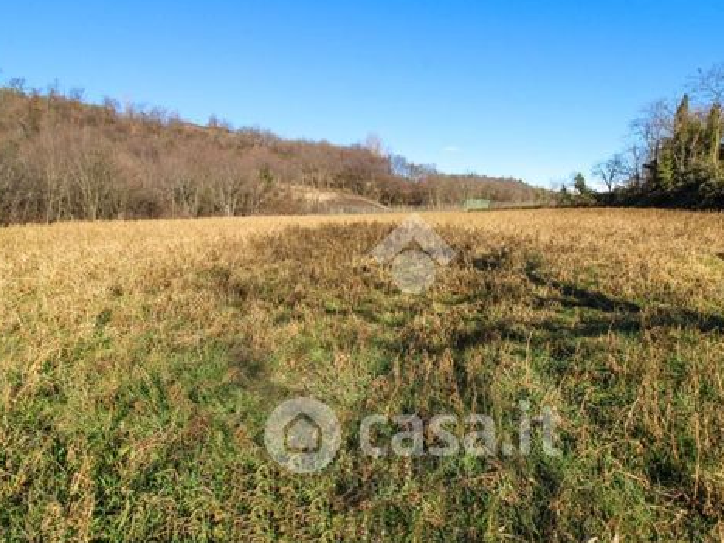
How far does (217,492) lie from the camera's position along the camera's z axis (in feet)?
10.1

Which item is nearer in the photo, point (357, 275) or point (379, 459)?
point (379, 459)

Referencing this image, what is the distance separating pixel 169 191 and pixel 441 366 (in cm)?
5576

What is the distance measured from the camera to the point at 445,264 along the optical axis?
9.86 meters

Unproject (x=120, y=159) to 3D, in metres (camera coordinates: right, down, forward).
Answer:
(-25.12, -11.97, 49.03)

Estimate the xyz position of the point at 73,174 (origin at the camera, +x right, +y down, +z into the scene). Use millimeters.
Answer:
(-25835, -8921, 42821)

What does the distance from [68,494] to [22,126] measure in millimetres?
66906

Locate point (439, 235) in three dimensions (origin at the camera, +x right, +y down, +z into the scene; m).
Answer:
(2.80, -1.30, 15.21)

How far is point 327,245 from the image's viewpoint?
1341cm

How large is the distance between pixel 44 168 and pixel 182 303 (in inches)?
1633

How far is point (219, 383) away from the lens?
452 centimetres

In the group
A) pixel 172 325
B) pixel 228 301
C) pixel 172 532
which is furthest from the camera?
pixel 228 301

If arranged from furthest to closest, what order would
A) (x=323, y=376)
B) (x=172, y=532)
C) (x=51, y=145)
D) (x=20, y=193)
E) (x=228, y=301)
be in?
(x=51, y=145) > (x=20, y=193) > (x=228, y=301) > (x=323, y=376) > (x=172, y=532)

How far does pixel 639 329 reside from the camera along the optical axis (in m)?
4.81

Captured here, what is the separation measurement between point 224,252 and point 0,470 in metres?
9.90

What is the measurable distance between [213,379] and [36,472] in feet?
4.95

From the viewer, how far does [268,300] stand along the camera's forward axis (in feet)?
24.6

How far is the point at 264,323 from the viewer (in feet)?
20.1

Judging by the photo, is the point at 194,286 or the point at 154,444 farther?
the point at 194,286

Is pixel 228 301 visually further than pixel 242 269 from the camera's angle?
No

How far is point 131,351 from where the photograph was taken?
5.34m

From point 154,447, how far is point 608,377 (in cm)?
384

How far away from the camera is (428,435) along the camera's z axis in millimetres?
3439
